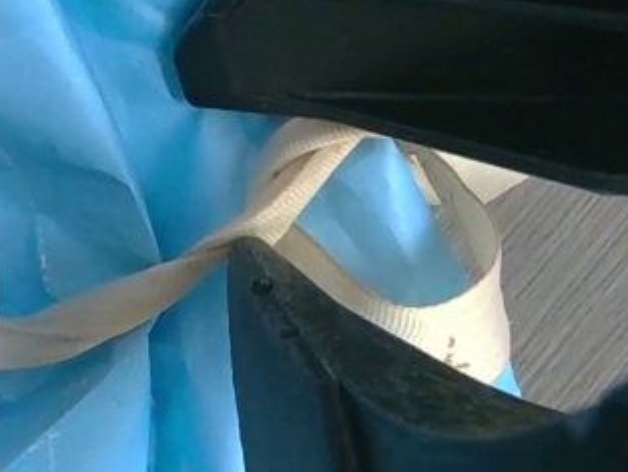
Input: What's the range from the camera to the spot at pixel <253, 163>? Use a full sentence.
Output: The distance between the lens and the spot at pixel <253, 163> is 0.150 meters.
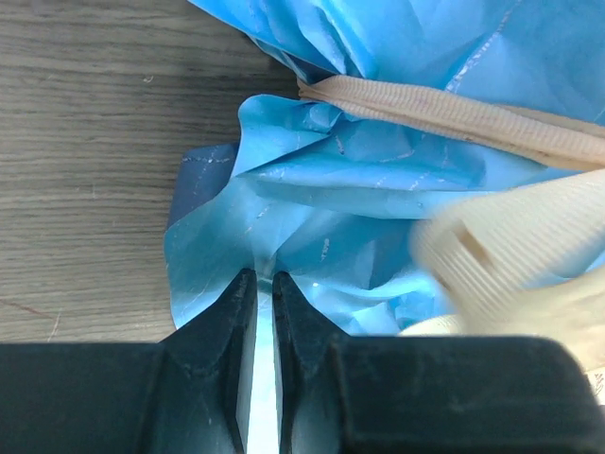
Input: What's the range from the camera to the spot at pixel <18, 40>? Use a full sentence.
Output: The distance between the lens and the spot at pixel <18, 40> is 0.091 meters.
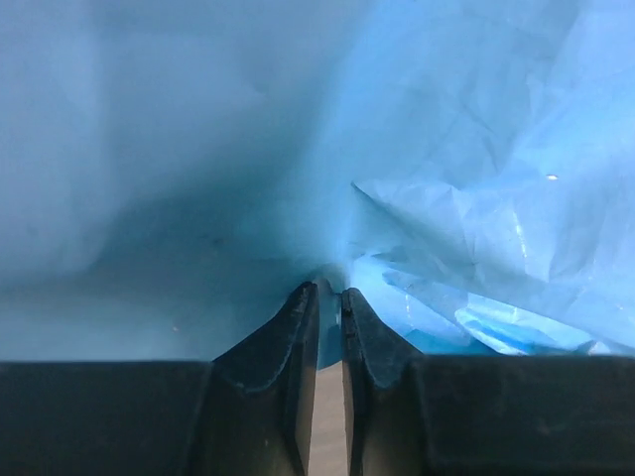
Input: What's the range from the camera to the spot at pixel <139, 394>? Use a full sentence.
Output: The distance between the lens and the spot at pixel <139, 394> is 0.033 meters.
